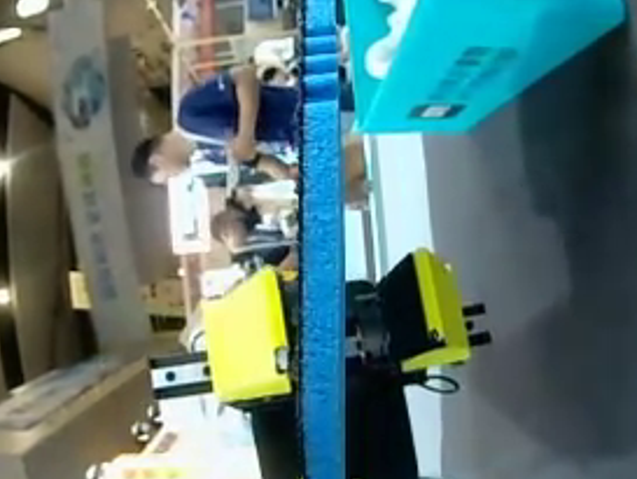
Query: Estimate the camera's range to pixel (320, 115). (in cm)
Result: About 8.8 centimeters
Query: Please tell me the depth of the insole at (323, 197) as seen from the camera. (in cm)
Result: About 8.6 centimeters
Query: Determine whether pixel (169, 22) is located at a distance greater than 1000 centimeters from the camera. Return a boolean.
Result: False
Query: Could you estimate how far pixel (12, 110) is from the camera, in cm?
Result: About 624.6 centimeters
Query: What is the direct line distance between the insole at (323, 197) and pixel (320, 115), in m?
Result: About 0.015 meters
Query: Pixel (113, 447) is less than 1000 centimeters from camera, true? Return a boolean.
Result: True
